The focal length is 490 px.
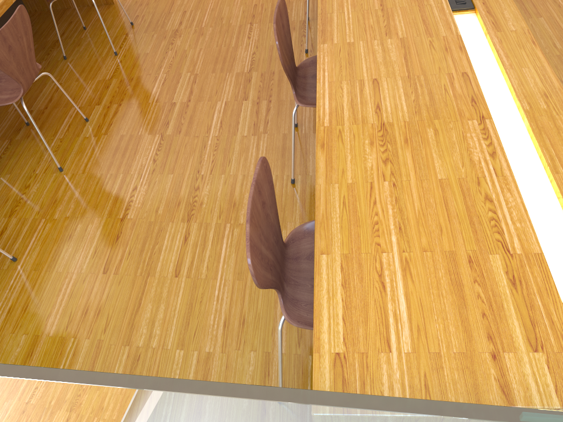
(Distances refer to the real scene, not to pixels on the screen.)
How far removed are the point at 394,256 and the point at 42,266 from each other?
1.58 metres

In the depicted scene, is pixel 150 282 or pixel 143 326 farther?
pixel 150 282

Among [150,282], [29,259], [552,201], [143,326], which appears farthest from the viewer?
[29,259]

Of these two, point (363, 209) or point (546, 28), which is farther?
point (546, 28)

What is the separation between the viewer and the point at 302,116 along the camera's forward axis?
2548mm

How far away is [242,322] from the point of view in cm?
177

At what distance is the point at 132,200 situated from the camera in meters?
2.27

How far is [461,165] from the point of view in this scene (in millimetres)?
1326

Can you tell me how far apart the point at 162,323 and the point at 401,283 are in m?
1.03

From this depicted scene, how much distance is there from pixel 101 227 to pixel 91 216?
3.9 inches

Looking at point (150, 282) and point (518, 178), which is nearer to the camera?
point (518, 178)

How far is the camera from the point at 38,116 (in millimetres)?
2849

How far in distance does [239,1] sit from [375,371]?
10.6ft

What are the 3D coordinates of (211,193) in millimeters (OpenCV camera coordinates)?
(-322, -82, 2241)

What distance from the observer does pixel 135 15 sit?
3.60 metres

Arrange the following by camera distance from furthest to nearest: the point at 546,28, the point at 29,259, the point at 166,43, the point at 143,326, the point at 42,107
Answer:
the point at 166,43 → the point at 42,107 → the point at 546,28 → the point at 29,259 → the point at 143,326

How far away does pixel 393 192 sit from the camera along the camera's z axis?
1290 millimetres

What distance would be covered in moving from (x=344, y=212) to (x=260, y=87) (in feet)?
5.55

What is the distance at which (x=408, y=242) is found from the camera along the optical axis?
1.17 meters

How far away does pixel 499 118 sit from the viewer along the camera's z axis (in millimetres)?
1469

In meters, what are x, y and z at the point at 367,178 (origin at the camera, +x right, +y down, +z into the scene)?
(0.24, -0.09, 1.33)

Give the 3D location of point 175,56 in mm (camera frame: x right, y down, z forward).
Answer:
(-679, -993, 3129)

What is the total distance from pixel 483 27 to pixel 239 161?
1190 millimetres
